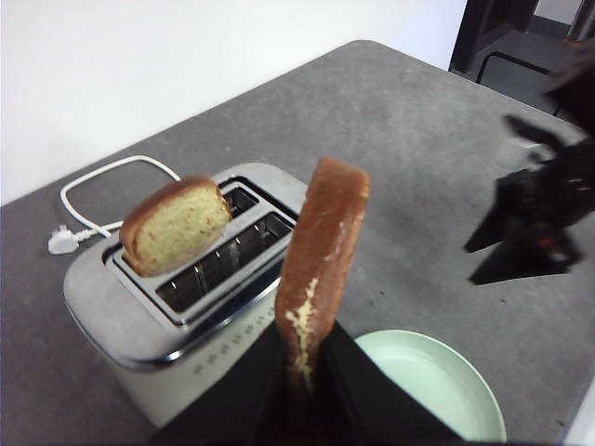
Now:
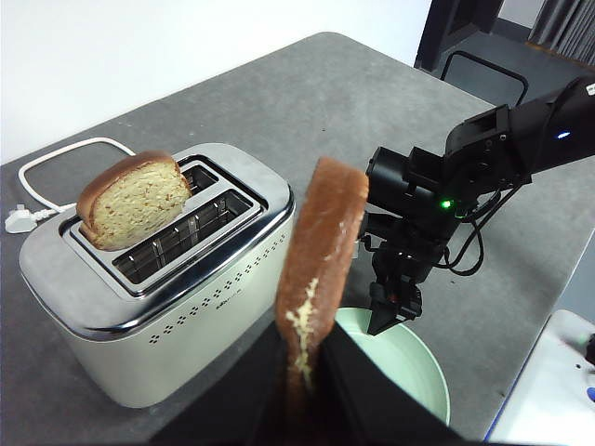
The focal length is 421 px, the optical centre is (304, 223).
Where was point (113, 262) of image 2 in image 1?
[156, 290]
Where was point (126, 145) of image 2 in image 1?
[164, 163]
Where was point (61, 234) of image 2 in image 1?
[105, 262]
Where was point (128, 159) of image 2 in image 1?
[171, 185]
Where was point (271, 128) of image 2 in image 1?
[307, 141]
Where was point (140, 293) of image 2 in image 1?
[184, 322]
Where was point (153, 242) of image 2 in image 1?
[195, 268]
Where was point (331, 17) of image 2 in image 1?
[364, 25]
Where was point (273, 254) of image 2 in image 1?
hidden
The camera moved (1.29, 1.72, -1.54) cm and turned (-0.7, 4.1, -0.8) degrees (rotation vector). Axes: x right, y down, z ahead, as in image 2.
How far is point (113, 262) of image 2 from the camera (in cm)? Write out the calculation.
Match in image 1: (156, 290)
Lens distortion: small
Without the rotation = (156, 290) rotated by (0.7, -4.1, 0.8) degrees = (121, 284)
Shift in y = 284 - 262 = 22 px
Pixels from centre = 284 - 223 = 61 px
Depth = (focal length * move down - pixels from centre * move ahead) / shift = (421 * 1.72 - 61 * (-1.54)) / 22 = (724.12 - (-93.94)) / 22 = 818.06 / 22 = 37.2 cm
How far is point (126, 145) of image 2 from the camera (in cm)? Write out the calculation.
Match in image 1: (164, 163)
Lens distortion: small
Without the rotation = (164, 163) rotated by (0.7, -4.1, 0.8) degrees = (130, 154)
Shift in y = 154 - 145 = 9 px, too small to triangulate
Depth ~ 75.7 cm
